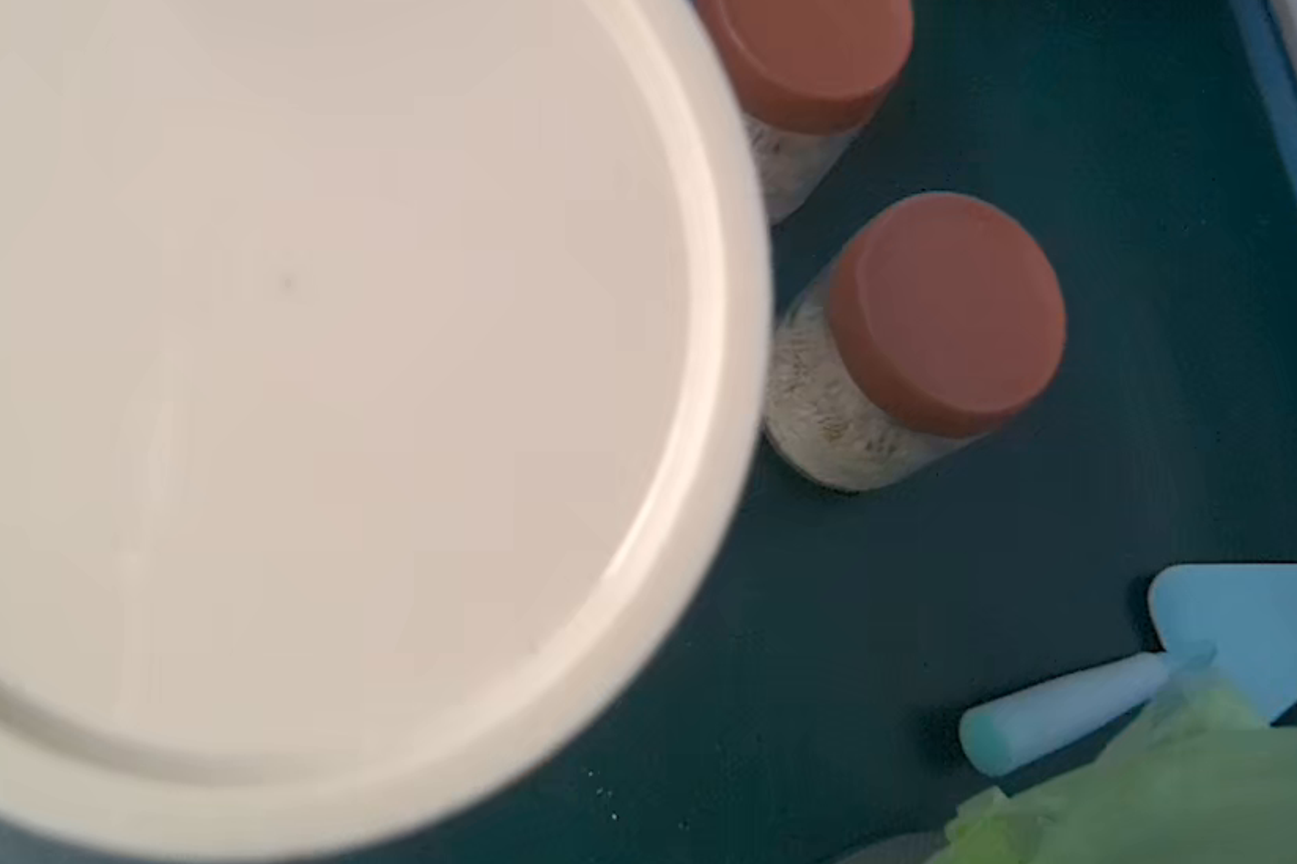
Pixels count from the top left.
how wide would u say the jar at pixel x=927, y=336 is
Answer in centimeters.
approximately 7.7 cm
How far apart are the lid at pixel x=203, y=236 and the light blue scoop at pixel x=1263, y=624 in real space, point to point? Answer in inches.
approximately 21.0 in
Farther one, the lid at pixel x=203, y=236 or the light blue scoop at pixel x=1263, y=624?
the light blue scoop
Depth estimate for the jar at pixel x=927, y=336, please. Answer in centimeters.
approximately 36.9 cm
